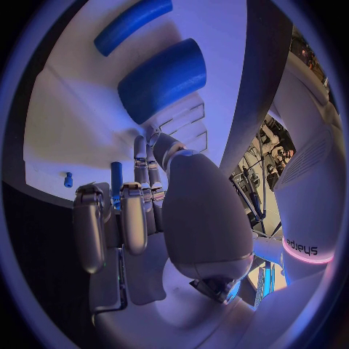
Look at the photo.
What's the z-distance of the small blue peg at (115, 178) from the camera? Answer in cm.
11.1 cm

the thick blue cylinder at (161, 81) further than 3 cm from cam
yes

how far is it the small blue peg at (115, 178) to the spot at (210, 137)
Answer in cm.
16.0 cm

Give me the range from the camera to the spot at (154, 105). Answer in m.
0.059 m

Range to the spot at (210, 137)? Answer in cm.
16.3 cm

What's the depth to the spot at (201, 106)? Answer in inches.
3.9 in

